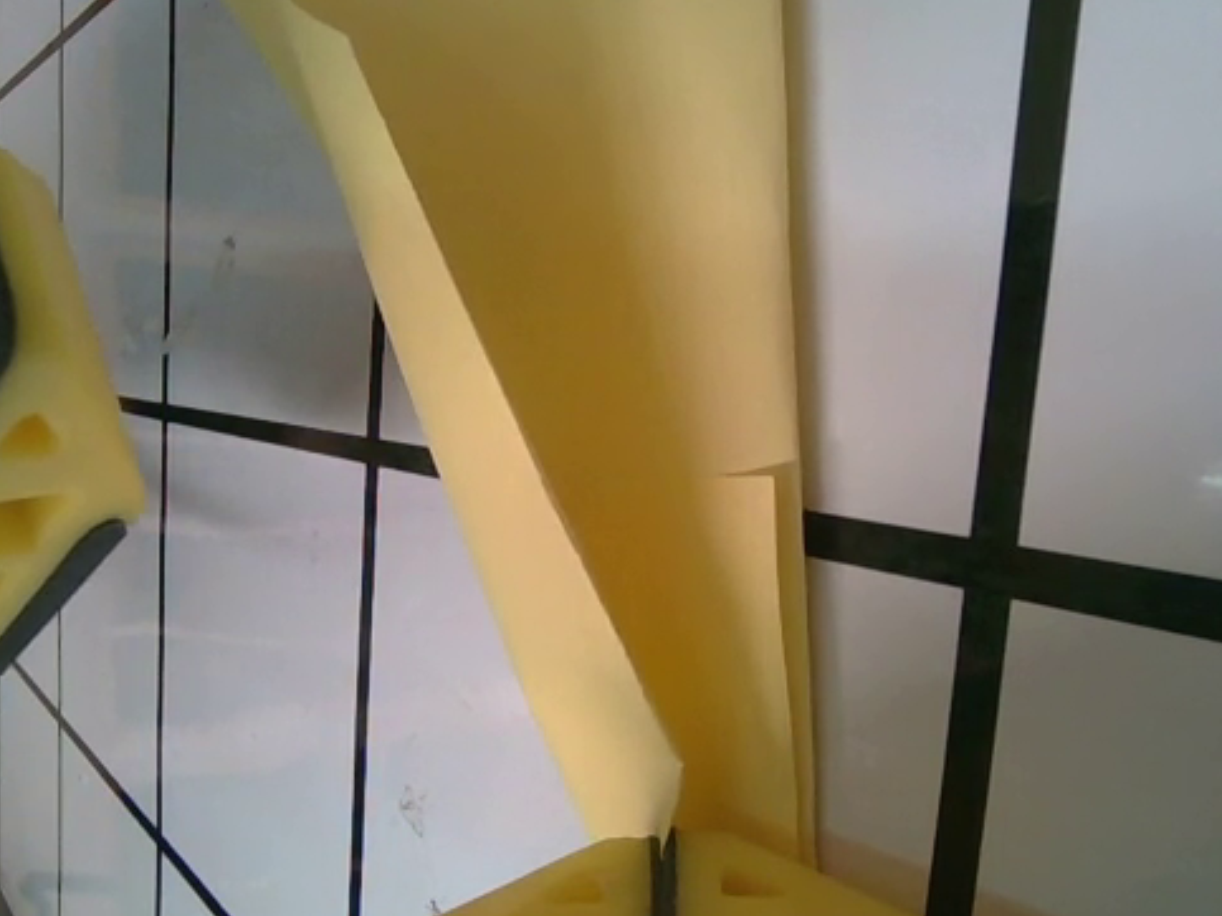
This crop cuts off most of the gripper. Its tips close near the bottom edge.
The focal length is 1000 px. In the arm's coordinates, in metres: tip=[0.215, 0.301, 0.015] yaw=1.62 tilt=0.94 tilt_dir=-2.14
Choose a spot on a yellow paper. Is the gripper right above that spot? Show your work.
Yellow paper: pixel (540, 89)
Going straight down, the gripper lands at: (721, 875)
Offset right in the image ≈ -0.014 m
Offset up in the image ≈ 0.080 m
Image right, in the arm's axes = (cos(yaw), sin(yaw)) = (cos(1.62), sin(1.62)) = (-0.049, 0.999)
Image up, in the arm's axes = (-sin(yaw), cos(yaw)) = (-0.999, -0.049)
Move = offset right × image right + offset up × image up = -0.014 × (-0.049, 0.999) + 0.080 × (-0.999, -0.049) = (-0.079, -0.018) m
New position = tip + move = (0.215, 0.301) + (-0.079, -0.018) = (0.136, 0.283) m
Length of the move = √((-0.079)² + (-0.018)²) = 0.081 m
Lined up (within 0.02 m)? 0.081 ≥ 0.02, so no
